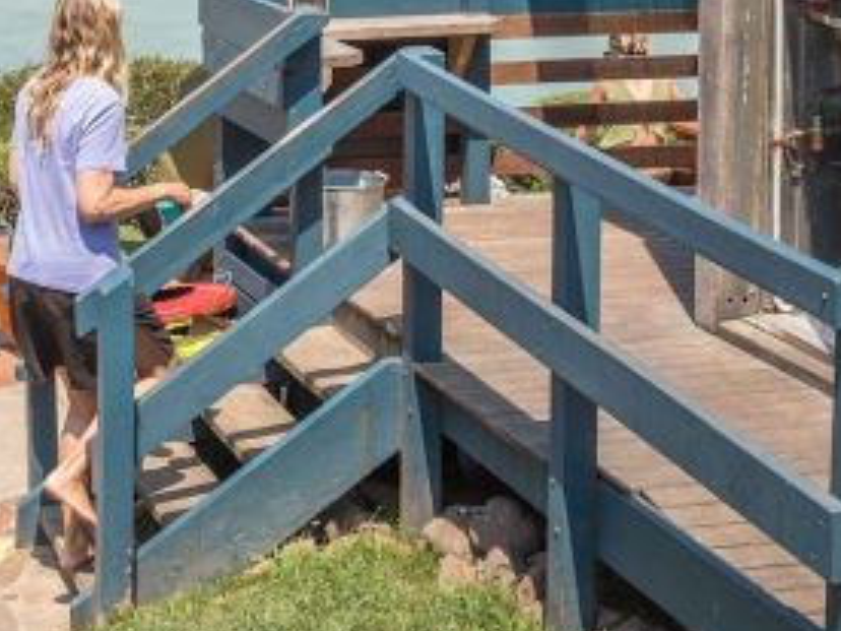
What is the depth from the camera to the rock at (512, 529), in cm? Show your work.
Edges: (473, 514), (542, 551)
Actual size across the view ≈ 22.9 cm
Apparent size = √((542 - 473)² + (551 - 514)²) = 78 px
Focal length ≈ 2000 px
Distance from the camera = focal length × actual size / apparent size = 2000 × 22.9 / 78 = 587.2 cm
